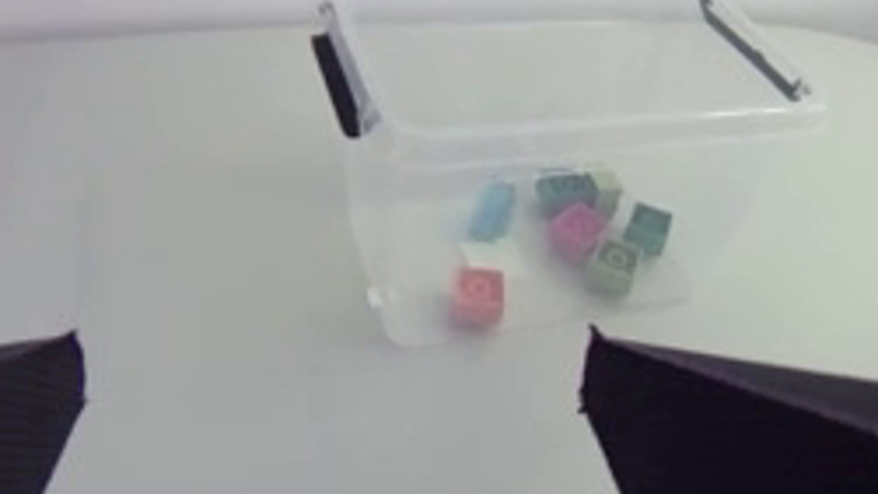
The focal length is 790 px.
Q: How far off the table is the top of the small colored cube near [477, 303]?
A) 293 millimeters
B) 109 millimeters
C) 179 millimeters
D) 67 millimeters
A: D
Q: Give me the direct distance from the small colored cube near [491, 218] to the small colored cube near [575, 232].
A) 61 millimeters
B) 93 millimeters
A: A
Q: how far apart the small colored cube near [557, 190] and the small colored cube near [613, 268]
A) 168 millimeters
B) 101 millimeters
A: B
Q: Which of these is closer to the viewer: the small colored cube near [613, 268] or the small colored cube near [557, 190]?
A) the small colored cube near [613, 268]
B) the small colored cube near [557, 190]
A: B
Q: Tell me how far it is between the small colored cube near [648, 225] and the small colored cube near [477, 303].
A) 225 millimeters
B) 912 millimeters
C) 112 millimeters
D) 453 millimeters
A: C
